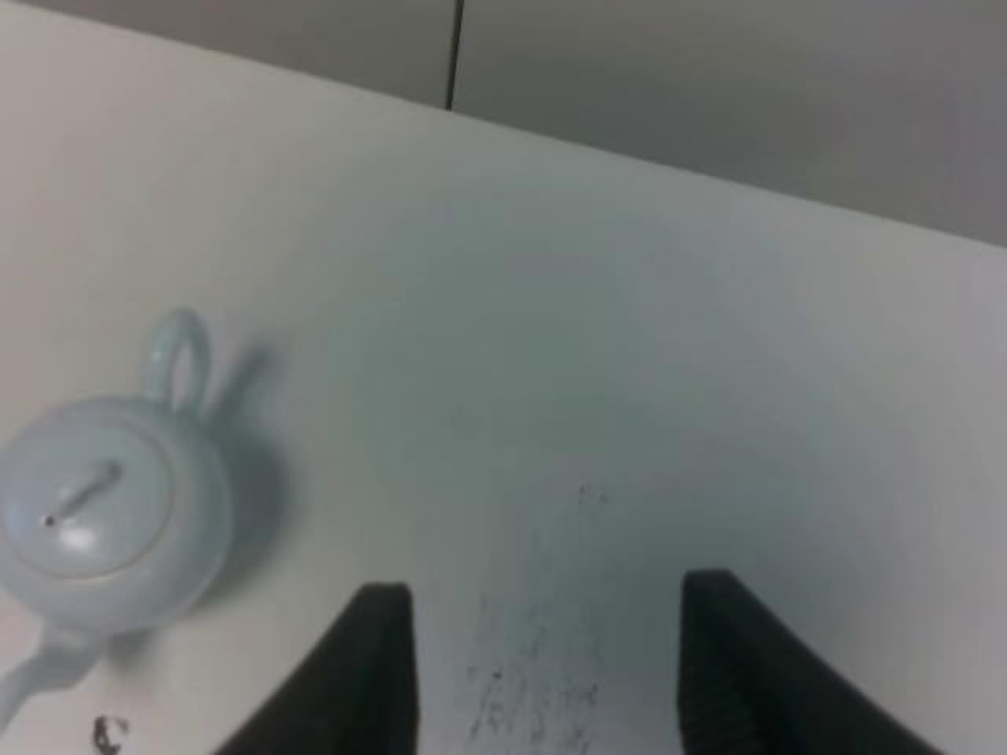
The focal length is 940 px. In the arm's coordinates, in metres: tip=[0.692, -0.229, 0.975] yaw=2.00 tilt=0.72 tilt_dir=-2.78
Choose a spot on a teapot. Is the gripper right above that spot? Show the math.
Teapot: at (112, 511)
Going straight down, the gripper lands at: (479, 680)
Offset right in the picture ≈ -0.104 m
Offset up in the picture ≈ 0.044 m
Picture right, in the arm's axes = (cos(yaw), sin(yaw)) = (cos(2.00), sin(2.00)) = (-0.416, 0.909)
Picture up, in the arm's axes = (-sin(yaw), cos(yaw)) = (-0.909, -0.416)
Move = offset right * picture right + offset up * picture up = -0.104 * (-0.416, 0.909) + 0.044 * (-0.909, -0.416) = (0.003, -0.113) m
Target = tip + move = (0.692, -0.229) + (0.003, -0.113) = (0.695, -0.342) m
Distance to move = sqrt(0.003^2 + (-0.113)^2) = 0.113 m
Lined up (within 0.02 m)? 0.113 >= 0.02, so no
